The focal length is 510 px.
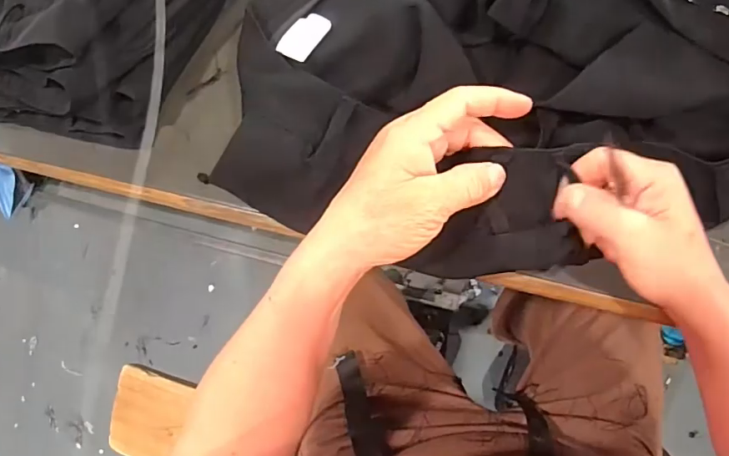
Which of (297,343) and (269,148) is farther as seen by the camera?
(269,148)

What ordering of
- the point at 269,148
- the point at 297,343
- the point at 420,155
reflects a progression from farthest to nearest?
1. the point at 269,148
2. the point at 297,343
3. the point at 420,155

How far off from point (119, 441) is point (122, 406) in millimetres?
50

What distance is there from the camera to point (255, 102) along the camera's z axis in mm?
314

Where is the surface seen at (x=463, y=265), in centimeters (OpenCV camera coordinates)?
(5.7, 2.2, 29.3)

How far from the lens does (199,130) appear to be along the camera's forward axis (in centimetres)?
36.2

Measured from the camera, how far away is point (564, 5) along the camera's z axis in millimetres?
290

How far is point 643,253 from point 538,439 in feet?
0.770

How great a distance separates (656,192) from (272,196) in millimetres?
228

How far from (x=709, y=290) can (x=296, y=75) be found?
276 mm

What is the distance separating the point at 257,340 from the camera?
0.284 m

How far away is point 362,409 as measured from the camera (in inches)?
18.48

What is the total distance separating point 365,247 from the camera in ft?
0.866

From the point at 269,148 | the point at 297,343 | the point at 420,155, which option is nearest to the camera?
the point at 420,155

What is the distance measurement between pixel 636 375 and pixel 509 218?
31.5 centimetres

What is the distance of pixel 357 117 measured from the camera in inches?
12.52

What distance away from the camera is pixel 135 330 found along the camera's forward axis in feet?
3.931

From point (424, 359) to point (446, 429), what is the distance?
111mm

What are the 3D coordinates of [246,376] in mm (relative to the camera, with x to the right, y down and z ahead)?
(-68, 85, 281)

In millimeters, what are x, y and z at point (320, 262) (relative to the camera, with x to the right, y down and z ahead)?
(-24, 18, 269)

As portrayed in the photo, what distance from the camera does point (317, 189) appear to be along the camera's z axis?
0.324 meters

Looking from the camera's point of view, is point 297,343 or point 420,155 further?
point 297,343
